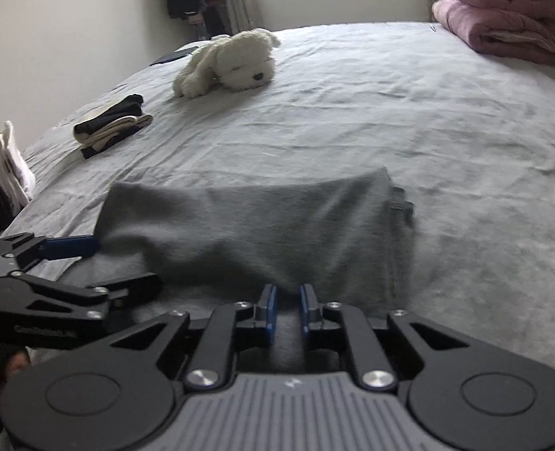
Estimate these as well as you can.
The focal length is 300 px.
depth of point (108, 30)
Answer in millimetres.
1559

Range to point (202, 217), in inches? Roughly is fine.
7

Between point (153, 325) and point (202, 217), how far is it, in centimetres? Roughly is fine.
11

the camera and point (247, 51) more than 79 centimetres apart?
No

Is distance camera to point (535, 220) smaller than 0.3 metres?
Yes

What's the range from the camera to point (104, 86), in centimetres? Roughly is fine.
169

